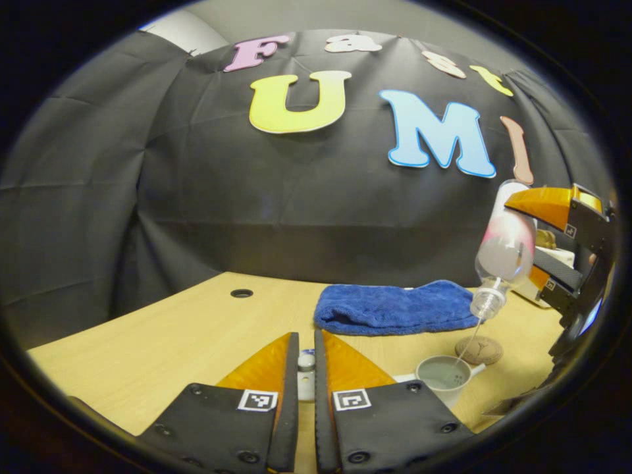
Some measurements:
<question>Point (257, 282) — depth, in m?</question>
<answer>0.582 meters.</answer>
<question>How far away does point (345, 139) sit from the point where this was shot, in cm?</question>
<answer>54.6 centimeters.</answer>
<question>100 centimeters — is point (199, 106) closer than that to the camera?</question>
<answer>Yep.</answer>
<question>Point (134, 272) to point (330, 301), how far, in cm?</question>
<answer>73.3 centimeters.</answer>
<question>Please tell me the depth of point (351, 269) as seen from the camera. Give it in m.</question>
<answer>0.596 meters.</answer>
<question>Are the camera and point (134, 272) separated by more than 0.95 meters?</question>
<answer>Nope.</answer>
